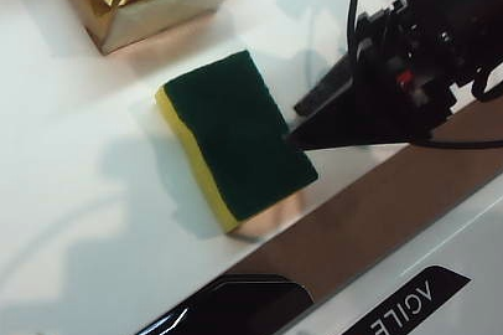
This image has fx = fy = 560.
how long is the sponge @ [221, 109]
a) 844 mm
b) 102 mm
c) 207 mm
d) 418 mm
b

Give the 3D distance separating the logo @ [394, 319] and the sponge @ [221, 109].
a) 107 mm
b) 59 mm
c) 191 mm
d) 344 mm
c

how wide the sponge @ [221, 109] is?
a) 139 mm
b) 70 mm
b

